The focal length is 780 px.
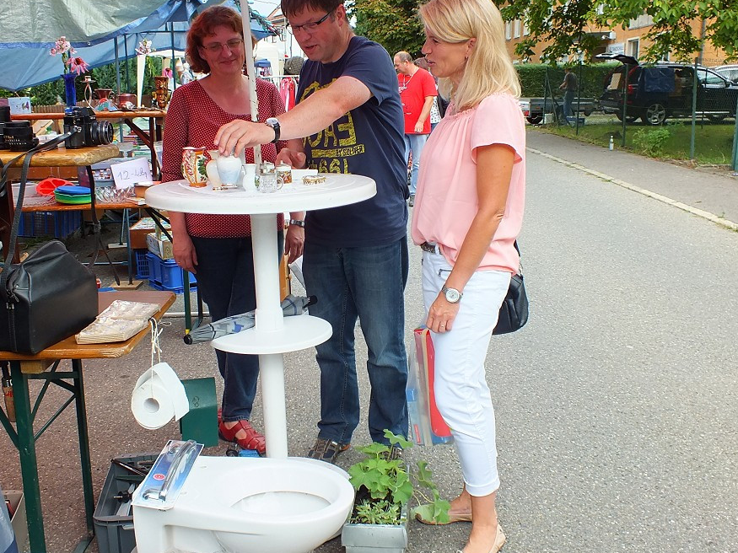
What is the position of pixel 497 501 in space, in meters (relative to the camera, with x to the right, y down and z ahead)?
(0.51, 0.90, 3.10)

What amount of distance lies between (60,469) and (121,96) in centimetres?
425

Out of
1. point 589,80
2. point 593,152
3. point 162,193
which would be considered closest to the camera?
point 162,193

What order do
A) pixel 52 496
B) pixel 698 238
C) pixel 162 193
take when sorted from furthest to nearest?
pixel 698 238, pixel 52 496, pixel 162 193

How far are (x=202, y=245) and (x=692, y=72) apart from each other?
54.4ft

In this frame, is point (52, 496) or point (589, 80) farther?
point (589, 80)

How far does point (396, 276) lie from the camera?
3016 millimetres

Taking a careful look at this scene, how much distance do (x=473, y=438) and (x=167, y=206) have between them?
124 centimetres

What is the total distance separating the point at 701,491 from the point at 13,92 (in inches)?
557

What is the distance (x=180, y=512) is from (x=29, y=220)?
6.43 m

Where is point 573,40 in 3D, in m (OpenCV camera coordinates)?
(4.56, -5.25, 17.44)

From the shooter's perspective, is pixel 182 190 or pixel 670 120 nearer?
pixel 182 190

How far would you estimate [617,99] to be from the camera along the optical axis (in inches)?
687

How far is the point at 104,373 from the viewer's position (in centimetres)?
455

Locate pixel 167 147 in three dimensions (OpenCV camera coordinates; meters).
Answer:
(-0.84, -0.54, 3.23)

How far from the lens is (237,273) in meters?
3.27

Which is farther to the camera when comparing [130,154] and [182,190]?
[130,154]

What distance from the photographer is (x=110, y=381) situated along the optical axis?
4.41 metres

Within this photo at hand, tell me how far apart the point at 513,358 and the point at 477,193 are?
2509mm

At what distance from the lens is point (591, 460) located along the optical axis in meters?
3.43

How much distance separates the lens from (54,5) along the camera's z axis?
7.74m

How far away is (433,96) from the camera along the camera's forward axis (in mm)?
9985

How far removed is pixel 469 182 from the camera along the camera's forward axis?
2.48m
